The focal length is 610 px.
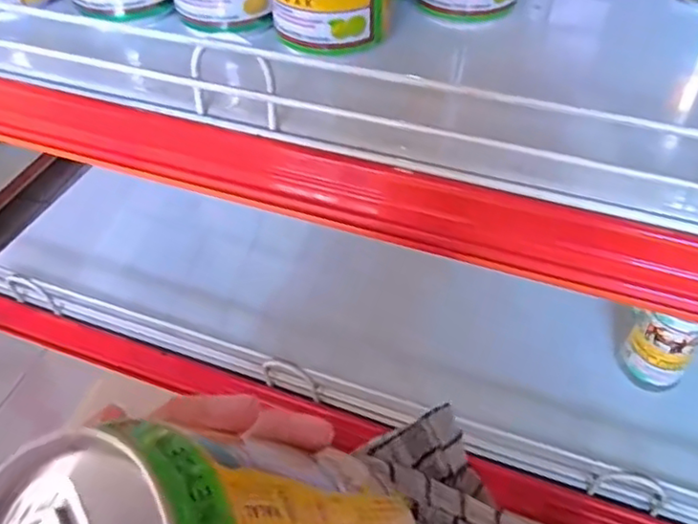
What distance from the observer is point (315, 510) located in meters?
0.15

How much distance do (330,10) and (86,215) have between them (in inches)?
16.40

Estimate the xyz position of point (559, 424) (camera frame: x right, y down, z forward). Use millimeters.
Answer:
(167, 124, 495)

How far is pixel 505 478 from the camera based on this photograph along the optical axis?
43.8 centimetres

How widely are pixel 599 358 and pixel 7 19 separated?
0.49m

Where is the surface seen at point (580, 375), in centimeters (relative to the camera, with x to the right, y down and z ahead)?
(18.8, 8.8, 50.1)

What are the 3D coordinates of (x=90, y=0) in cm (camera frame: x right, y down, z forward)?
(-15.1, -15.4, 34.4)

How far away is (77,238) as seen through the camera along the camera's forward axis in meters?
0.62

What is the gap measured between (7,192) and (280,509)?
1.45m

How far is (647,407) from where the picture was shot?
0.47 metres

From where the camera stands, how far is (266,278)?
565mm

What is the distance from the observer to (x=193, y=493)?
117 millimetres

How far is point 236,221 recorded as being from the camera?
625 mm

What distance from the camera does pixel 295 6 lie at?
11.80 inches

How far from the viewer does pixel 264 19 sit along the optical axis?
0.34 metres
